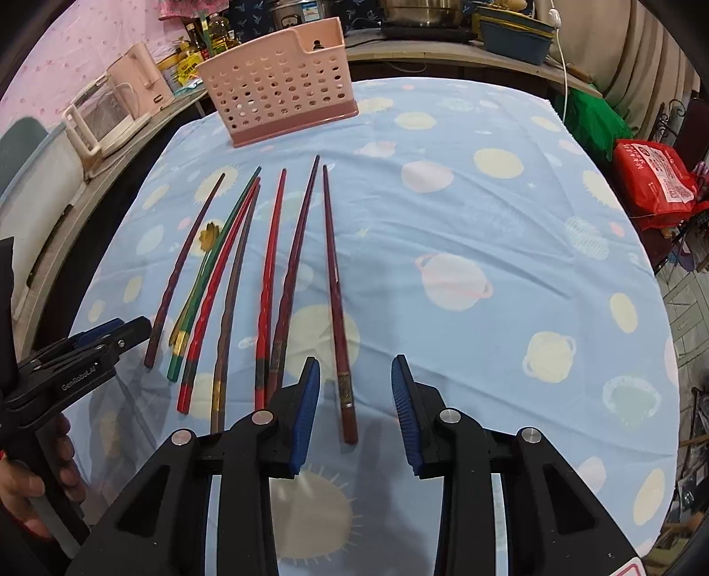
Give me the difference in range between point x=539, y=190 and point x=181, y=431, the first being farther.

5.3 in

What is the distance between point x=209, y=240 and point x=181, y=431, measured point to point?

8.1 in

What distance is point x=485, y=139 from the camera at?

9.7 in

